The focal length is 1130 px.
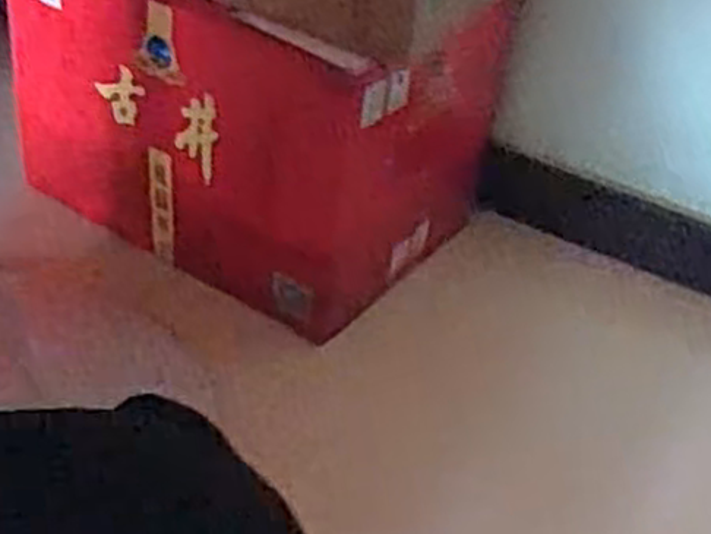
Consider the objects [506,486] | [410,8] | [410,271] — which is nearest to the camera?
[410,8]

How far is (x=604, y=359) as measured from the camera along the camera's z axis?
3.585 feet

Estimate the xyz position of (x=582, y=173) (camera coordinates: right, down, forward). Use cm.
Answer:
(23.9, -9.8, 117.8)

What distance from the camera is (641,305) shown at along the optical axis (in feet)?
3.751

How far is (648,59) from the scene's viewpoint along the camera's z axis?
3.721 ft

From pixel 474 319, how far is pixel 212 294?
0.813ft

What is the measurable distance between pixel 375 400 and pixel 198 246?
8.91 inches

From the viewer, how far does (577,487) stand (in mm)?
983

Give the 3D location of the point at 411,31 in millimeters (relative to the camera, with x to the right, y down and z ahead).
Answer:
(44, -185, 879)

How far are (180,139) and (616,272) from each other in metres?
0.473

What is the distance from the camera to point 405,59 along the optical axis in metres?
0.874

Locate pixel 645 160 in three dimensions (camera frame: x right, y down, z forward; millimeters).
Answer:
(300, -110, 1157)

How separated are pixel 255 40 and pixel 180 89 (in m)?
0.098

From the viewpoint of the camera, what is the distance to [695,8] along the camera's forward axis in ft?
3.635

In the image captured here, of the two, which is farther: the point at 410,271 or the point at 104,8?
the point at 410,271

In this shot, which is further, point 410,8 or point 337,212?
point 337,212

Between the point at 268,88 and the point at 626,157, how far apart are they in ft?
1.411

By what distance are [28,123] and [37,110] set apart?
0.074 ft

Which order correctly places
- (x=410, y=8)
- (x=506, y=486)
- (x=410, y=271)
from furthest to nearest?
1. (x=410, y=271)
2. (x=506, y=486)
3. (x=410, y=8)

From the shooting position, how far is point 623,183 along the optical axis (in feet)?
3.830

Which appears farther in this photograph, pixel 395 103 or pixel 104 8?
pixel 104 8

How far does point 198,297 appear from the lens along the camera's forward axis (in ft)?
3.483

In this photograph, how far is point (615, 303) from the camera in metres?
1.133
